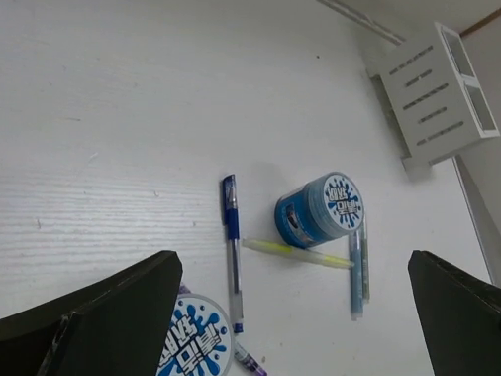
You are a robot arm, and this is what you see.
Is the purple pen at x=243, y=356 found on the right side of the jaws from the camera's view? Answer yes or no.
no
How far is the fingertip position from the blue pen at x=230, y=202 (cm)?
around 22.8cm
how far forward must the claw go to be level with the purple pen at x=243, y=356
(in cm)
around 3.1cm
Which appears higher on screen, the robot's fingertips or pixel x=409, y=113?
pixel x=409, y=113
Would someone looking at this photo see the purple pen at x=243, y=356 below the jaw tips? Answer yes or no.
yes
